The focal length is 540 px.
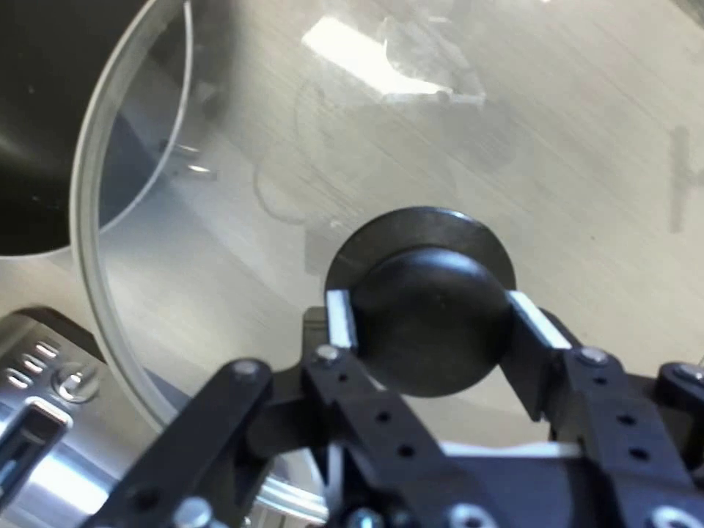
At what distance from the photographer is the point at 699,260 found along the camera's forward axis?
0.396 meters

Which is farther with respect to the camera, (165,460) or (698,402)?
(698,402)

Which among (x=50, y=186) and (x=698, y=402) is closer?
(x=698, y=402)

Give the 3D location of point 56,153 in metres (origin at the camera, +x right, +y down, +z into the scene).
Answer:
(-0.219, -0.082, 0.389)

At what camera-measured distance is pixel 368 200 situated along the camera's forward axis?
0.399 metres

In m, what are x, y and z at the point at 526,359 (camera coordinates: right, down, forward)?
(0.046, 0.026, 0.146)

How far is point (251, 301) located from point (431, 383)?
1.004ft

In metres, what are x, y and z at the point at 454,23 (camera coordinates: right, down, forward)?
(0.064, -0.152, 0.344)

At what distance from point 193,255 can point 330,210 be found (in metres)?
0.120

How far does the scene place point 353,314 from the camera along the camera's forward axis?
15.6 centimetres

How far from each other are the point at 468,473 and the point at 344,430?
2.5 centimetres

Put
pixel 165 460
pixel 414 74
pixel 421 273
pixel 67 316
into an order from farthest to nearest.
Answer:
pixel 67 316 > pixel 414 74 > pixel 421 273 > pixel 165 460

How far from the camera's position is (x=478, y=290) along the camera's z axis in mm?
151

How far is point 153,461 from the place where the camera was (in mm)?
91

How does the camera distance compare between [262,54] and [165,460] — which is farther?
[262,54]

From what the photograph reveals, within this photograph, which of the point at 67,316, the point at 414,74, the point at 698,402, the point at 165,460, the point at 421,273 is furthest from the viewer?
the point at 67,316

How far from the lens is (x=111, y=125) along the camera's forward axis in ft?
0.667

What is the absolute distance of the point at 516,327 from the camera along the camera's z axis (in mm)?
153

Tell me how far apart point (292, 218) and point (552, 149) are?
190mm

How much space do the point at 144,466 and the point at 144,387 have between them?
0.455ft

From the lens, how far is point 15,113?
381 millimetres

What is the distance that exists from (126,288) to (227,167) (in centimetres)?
14.6

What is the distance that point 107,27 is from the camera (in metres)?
0.353
